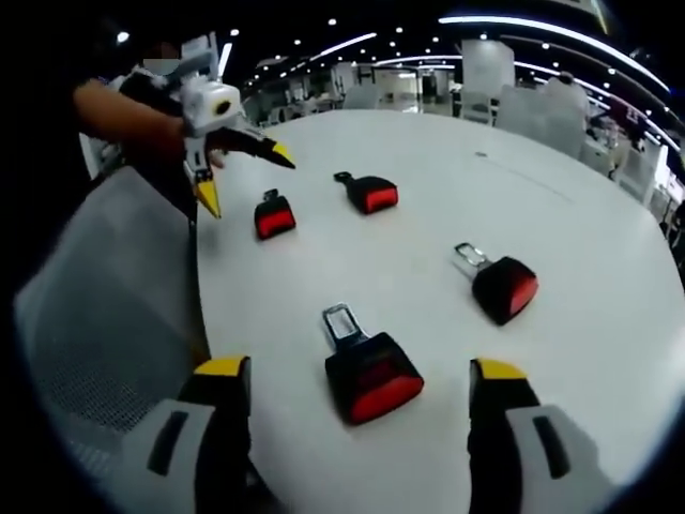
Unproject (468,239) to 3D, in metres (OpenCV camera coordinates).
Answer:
(0.131, -0.026, 0.227)

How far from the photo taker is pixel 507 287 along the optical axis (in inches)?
5.53

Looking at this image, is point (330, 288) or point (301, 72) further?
point (301, 72)

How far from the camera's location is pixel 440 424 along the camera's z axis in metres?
0.106

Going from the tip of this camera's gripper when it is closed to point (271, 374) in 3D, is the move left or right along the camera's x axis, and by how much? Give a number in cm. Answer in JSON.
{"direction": "left", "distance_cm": 6.2}

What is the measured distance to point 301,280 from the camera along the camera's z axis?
0.213 metres

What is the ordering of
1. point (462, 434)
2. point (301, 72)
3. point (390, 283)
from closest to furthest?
point (462, 434), point (390, 283), point (301, 72)

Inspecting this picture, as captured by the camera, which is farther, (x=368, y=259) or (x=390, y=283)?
(x=368, y=259)

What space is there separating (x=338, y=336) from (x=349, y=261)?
84 millimetres

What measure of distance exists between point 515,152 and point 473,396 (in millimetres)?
710

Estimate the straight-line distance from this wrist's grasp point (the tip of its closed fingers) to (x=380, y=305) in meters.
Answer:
0.065

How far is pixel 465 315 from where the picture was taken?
0.531 feet

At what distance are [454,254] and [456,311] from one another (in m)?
0.070

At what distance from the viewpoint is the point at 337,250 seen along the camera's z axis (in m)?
0.239

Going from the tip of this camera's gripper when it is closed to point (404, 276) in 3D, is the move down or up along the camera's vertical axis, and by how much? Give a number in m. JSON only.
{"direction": "up", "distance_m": 0.049}

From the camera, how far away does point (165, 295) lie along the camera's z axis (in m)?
0.189

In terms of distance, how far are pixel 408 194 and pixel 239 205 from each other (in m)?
0.295

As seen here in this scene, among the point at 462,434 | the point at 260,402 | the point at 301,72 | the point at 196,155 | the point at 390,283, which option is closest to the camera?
the point at 462,434

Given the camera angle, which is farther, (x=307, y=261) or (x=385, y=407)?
(x=307, y=261)

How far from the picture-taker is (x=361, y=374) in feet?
0.380

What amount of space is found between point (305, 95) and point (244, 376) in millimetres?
6342

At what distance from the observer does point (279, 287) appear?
0.686ft

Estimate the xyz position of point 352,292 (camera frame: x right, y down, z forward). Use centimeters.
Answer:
(0.2, 2.6, 19.4)

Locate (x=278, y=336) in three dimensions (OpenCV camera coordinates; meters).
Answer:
(-0.058, 0.060, 0.169)

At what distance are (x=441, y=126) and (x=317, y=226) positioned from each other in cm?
75.9

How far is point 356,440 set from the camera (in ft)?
0.350

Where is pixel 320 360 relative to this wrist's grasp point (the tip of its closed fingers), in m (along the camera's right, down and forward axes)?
(-0.026, 0.008, 0.026)
